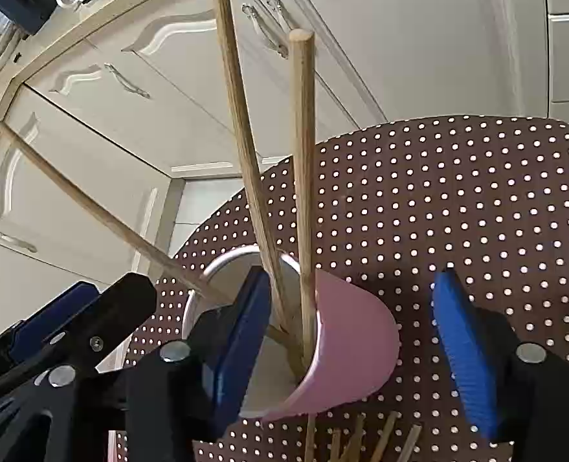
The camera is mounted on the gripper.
How far into the scene is point (x=469, y=72), counting from the camera, in centimetres?
56.3
Could you tell me how far apart point (x=317, y=369) and point (x=465, y=208) really are, in centimetres?
15.2
Who's closer to the camera, point (x=465, y=208) or point (x=317, y=369)?
point (x=317, y=369)
between point (x=69, y=43) and point (x=542, y=169) which is further from camera
point (x=69, y=43)
checking depth order, point (x=54, y=68) or point (x=403, y=320) nearer the camera?
point (x=403, y=320)
need distance point (x=54, y=68) to point (x=69, y=43)
Give it in centimetres.
15.4
